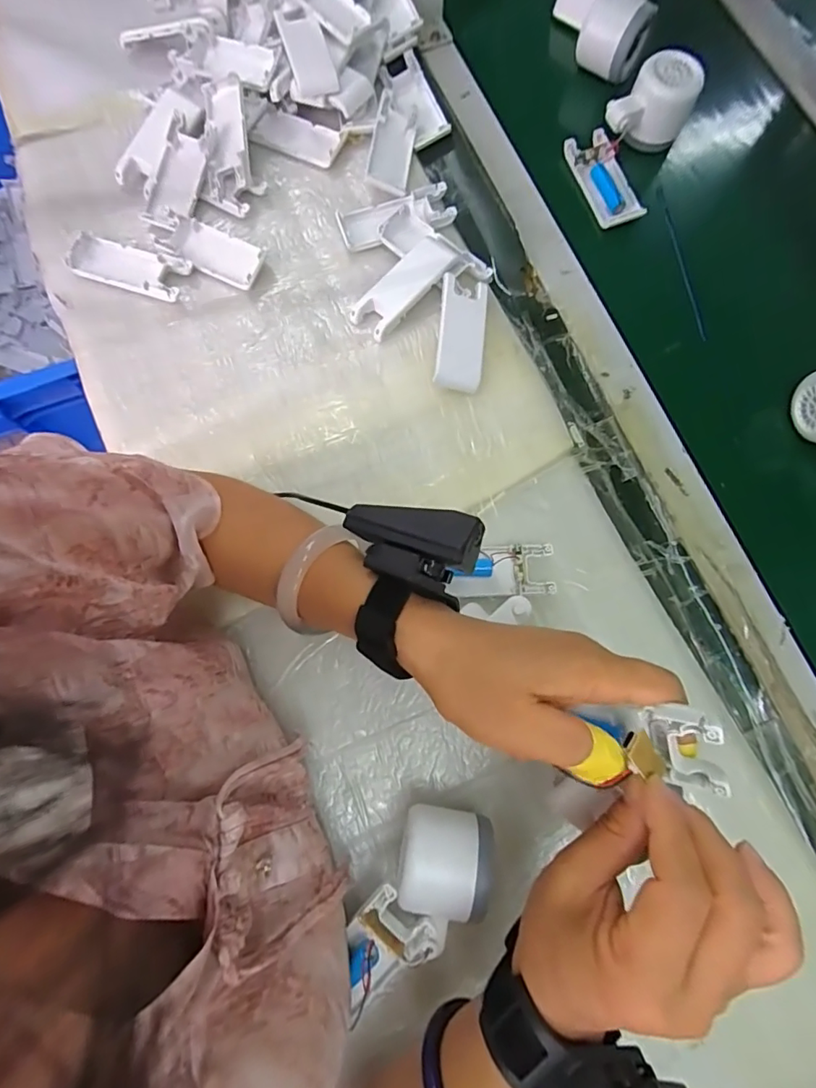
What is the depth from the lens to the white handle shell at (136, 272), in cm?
44.6
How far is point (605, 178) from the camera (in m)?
0.470
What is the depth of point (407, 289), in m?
0.424
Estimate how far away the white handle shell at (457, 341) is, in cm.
42.2
